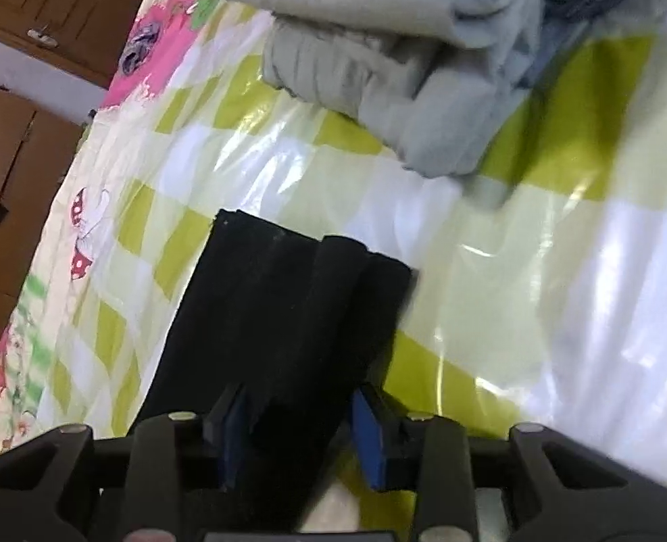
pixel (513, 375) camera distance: 12 centimetres
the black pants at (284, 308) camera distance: 18 centimetres
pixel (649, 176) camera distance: 10 centimetres
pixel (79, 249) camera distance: 59 centimetres
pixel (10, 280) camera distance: 190 centimetres
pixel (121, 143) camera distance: 60 centimetres
